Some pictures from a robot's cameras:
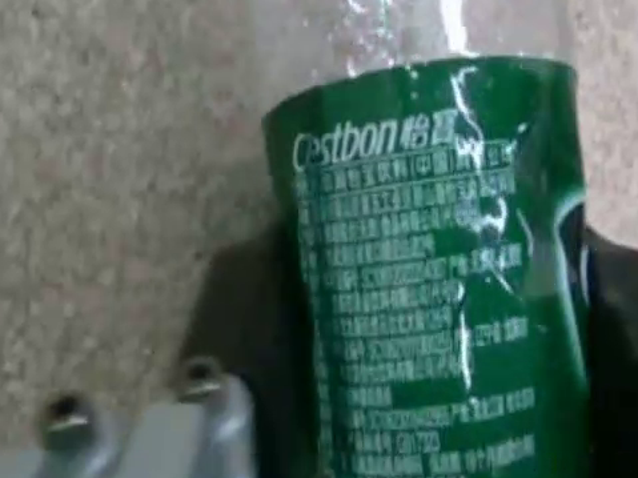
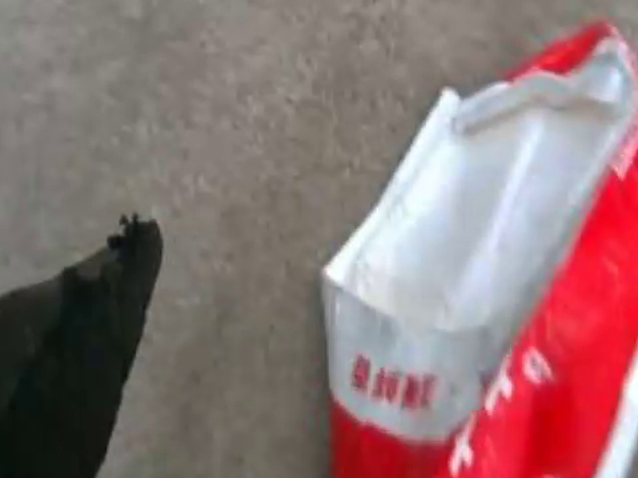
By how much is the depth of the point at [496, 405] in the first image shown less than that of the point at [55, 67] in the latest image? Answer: 10.9 centimetres
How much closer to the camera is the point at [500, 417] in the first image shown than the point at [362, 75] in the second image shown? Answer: 12.3 centimetres
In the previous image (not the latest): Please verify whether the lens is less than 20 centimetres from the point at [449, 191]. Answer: yes
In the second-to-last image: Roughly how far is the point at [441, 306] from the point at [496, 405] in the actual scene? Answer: about 1.3 centimetres
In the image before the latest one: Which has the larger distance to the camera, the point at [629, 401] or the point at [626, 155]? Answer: the point at [626, 155]
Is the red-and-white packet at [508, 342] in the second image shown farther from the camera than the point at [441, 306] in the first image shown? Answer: yes
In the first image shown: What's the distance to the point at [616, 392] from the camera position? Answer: about 9.0 centimetres
